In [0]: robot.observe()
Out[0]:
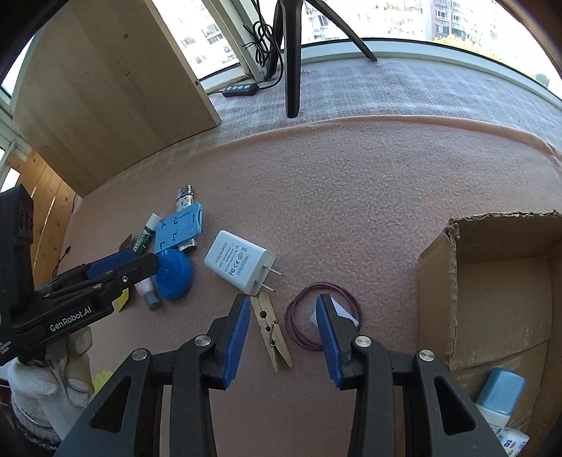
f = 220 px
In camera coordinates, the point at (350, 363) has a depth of 6.8 centimetres.
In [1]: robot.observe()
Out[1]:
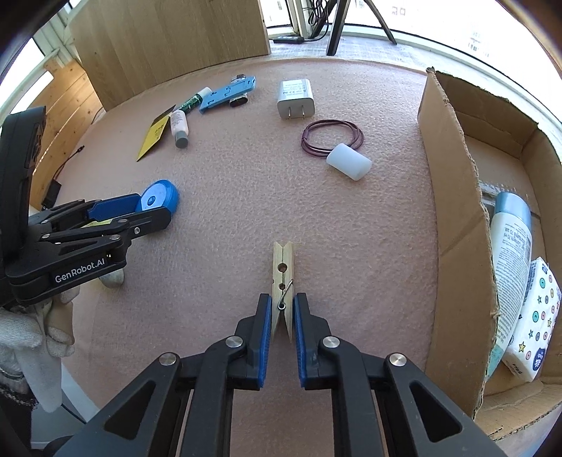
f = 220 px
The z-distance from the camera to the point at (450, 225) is 10.3 centimetres.
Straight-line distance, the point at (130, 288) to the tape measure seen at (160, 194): 9.2 centimetres.
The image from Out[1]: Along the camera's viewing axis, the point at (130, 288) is 16.1 centimetres out.
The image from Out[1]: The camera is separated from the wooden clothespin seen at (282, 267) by 13.2 centimetres.
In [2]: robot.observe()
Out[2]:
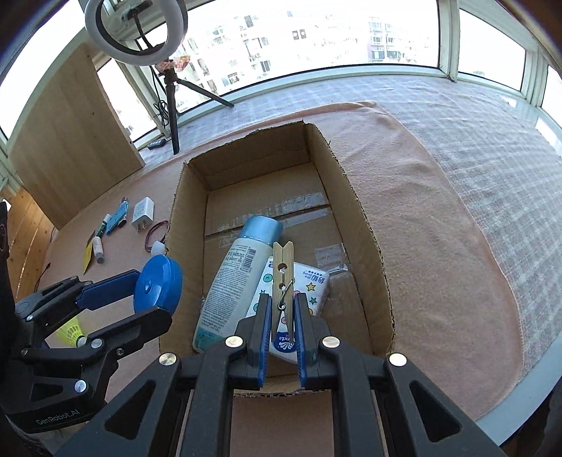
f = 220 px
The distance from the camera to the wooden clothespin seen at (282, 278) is 12.3 centimetres.
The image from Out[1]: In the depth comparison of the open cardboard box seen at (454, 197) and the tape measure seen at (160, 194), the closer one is the open cardboard box.
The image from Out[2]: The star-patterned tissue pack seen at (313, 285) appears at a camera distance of 16.4 centimetres.
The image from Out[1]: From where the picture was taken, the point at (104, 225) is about 10.7 centimetres away.
